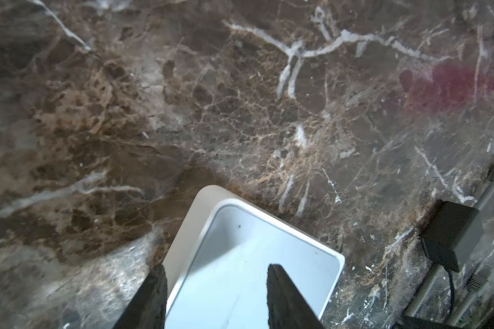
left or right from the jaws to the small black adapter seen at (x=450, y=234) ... right
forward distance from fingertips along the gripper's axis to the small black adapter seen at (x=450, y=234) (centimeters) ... 9.4
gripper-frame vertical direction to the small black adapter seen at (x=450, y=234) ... down
